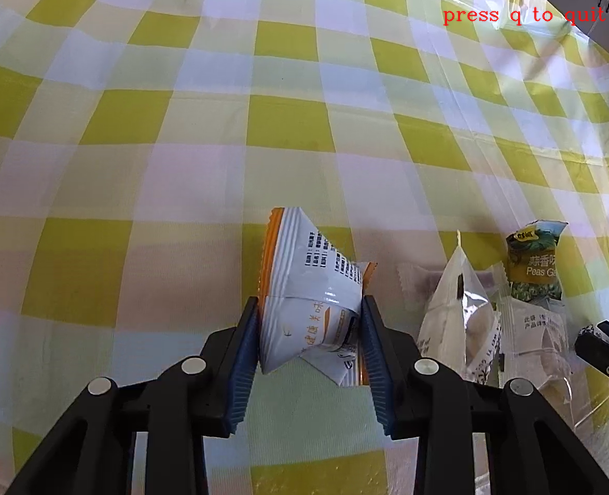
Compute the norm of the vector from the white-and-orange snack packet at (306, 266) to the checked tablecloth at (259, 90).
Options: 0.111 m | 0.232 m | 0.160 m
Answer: 0.160 m
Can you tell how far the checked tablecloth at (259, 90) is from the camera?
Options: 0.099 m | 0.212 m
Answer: 0.212 m
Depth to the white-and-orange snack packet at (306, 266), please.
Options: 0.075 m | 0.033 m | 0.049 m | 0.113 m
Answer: 0.113 m
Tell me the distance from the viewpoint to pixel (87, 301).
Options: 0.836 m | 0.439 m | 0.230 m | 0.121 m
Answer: 0.121 m
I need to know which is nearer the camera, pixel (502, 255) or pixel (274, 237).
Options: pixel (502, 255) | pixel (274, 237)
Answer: pixel (274, 237)
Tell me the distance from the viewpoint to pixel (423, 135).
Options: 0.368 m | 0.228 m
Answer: 0.228 m
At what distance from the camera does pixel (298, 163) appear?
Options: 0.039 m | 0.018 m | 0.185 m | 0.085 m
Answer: 0.185 m
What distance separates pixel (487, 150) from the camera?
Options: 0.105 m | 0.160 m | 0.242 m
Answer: 0.242 m
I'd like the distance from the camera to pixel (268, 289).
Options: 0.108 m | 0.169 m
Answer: 0.108 m
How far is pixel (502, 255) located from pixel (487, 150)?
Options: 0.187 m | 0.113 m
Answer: 0.113 m
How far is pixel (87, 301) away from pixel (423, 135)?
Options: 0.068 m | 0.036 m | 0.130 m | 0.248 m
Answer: 0.248 m
